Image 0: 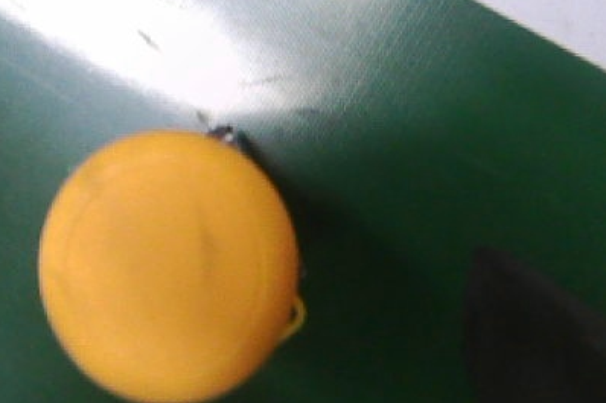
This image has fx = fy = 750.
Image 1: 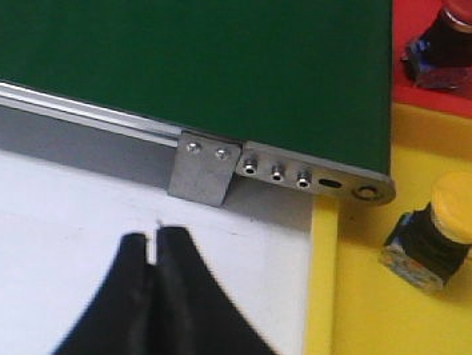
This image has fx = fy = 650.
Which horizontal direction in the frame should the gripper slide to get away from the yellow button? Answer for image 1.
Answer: left
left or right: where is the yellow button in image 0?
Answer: left
